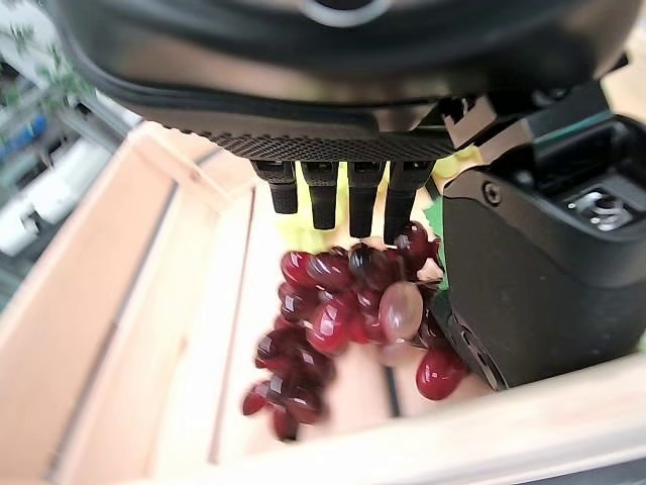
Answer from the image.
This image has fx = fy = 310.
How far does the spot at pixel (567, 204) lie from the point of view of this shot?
Depth: 62 mm.
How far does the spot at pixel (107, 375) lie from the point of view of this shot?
Depth: 216 mm.
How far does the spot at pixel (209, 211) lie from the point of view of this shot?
Depth: 361 mm.
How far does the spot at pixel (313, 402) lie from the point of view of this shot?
Depth: 181 mm.
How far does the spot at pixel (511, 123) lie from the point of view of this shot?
Depth: 62 mm.
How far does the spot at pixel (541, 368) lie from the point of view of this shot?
Depth: 91 mm.
